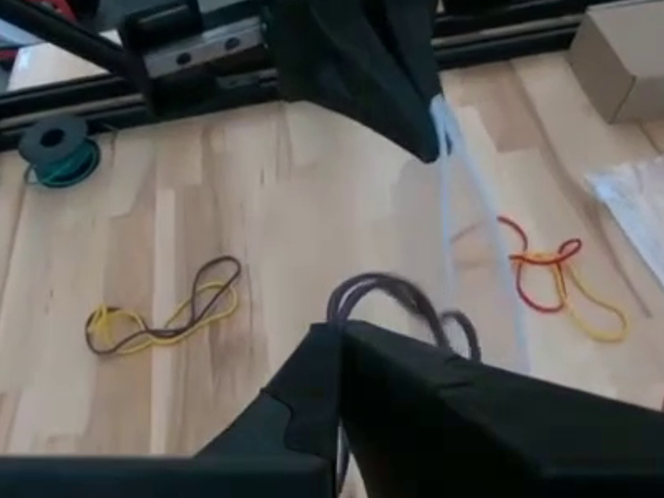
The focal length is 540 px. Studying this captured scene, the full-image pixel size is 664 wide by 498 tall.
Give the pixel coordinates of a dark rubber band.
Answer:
(392, 301)

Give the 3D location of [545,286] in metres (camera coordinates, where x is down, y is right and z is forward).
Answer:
(0.028, 0.157, 0.412)

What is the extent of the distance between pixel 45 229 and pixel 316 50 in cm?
36.6

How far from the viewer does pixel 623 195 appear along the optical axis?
45.6cm

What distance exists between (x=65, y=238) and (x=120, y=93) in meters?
0.180

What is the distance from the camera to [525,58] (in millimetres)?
566

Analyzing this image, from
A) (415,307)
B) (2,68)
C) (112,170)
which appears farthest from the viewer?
(2,68)

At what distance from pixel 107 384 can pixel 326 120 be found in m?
0.314

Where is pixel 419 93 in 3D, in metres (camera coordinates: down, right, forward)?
(-0.055, 0.031, 0.195)

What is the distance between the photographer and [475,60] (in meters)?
0.561

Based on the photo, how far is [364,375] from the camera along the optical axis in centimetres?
8.0

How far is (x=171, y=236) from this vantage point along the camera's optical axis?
1.501ft

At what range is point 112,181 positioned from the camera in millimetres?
500

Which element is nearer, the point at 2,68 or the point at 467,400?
the point at 467,400

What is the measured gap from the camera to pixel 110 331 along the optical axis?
0.407 m

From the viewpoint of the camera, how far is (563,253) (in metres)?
0.428

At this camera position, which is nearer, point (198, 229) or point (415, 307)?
point (415, 307)
